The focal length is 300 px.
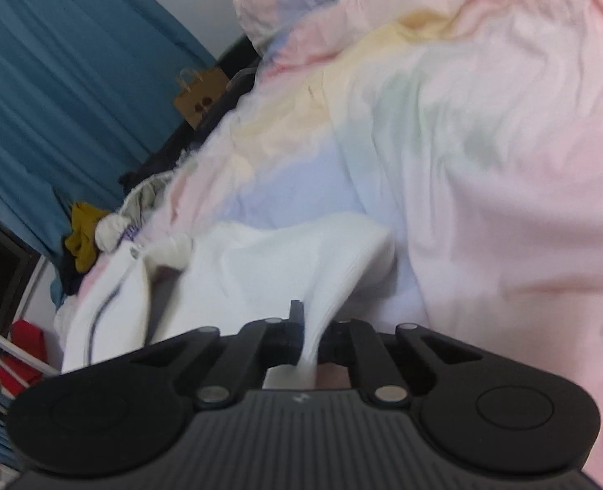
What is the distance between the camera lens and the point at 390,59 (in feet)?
0.933

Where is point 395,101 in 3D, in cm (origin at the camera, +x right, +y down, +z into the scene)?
(8.1, -12.5, 23.6)

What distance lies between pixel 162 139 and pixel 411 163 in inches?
68.08

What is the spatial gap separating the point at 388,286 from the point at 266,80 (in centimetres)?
63.0

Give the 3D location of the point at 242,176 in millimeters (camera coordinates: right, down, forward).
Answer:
(-73, -85, 369)

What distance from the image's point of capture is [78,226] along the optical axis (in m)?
1.066

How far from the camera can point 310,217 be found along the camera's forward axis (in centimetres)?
26.7

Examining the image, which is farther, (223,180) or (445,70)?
(223,180)

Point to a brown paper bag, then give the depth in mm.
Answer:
[202,95], 1360 mm

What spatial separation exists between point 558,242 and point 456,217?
0.067 metres

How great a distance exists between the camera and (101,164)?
1.338 metres

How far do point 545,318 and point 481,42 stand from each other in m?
0.273

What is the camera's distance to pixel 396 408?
54 mm

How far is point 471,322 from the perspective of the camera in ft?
0.449

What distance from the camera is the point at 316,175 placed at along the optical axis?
0.945 ft

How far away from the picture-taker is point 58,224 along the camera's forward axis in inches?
45.03

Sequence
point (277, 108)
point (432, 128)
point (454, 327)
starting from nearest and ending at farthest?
point (454, 327), point (432, 128), point (277, 108)

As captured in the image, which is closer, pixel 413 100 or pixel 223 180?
pixel 413 100

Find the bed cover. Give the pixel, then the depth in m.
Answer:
(482, 164), 0.155 m
